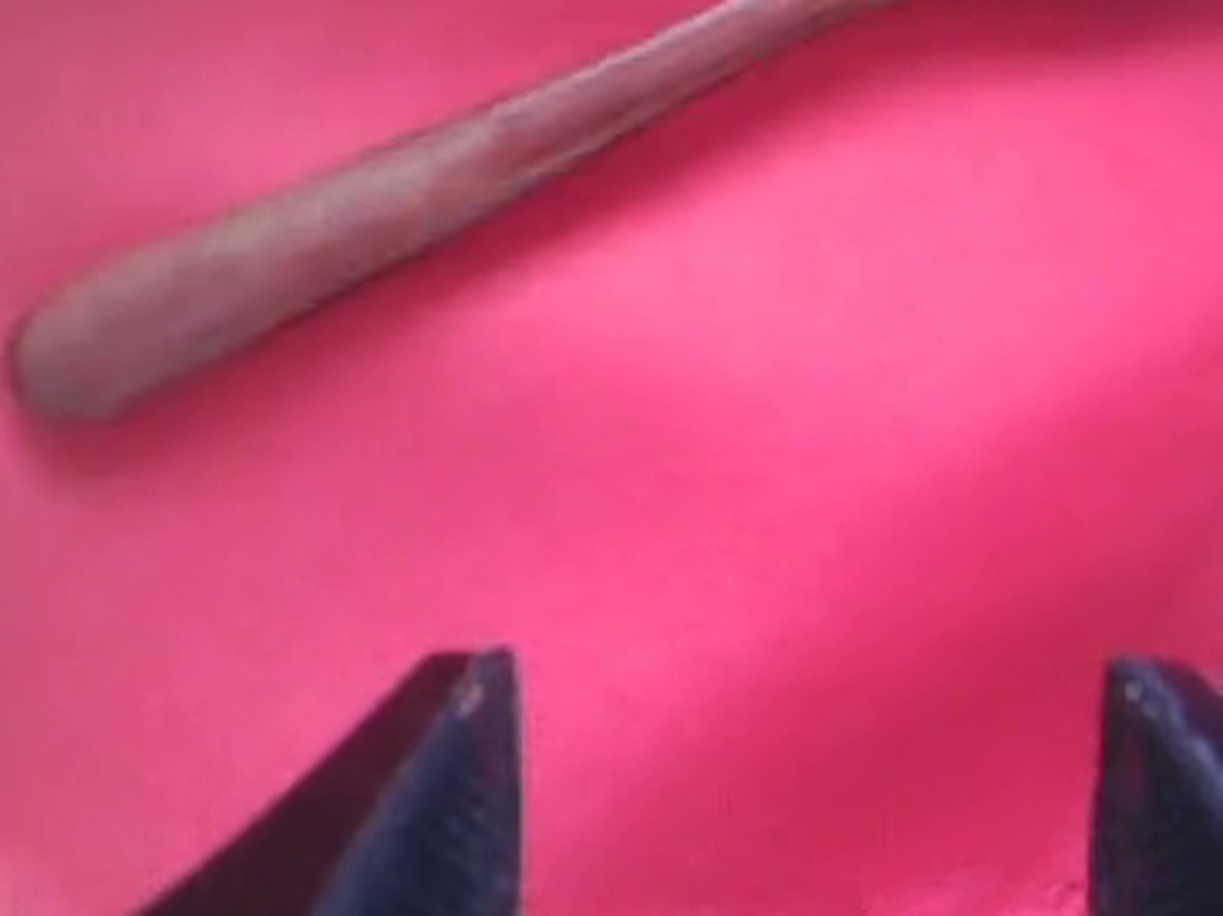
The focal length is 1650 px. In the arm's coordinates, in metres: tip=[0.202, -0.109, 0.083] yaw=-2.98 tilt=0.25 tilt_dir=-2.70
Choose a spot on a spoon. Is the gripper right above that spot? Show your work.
Spoon: at (753, 8)
Going straight down, the gripper lands at: (645, 383)
Offset right in the picture ≈ 0.014 m
Offset up in the picture ≈ 0.045 m
Picture right, in the arm's axes = (cos(yaw), sin(yaw)) = (cos(-2.98), sin(-2.98)) = (-0.987, -0.161)
Picture up, in the arm's axes = (-sin(yaw), cos(yaw)) = (0.161, -0.987)
Move = offset right · picture right + offset up · picture up = 0.014 · (-0.987, -0.161) + 0.045 · (0.161, -0.987) = (-0.007, -0.047) m
Goal = tip + move = (0.202, -0.109) + (-0.007, -0.047) = (0.195, -0.156) m
Distance to move = √((-0.007)² + (-0.047)²) = 0.048 m
Lined up (within 0.02 m)? 0.048 ≥ 0.02, so no
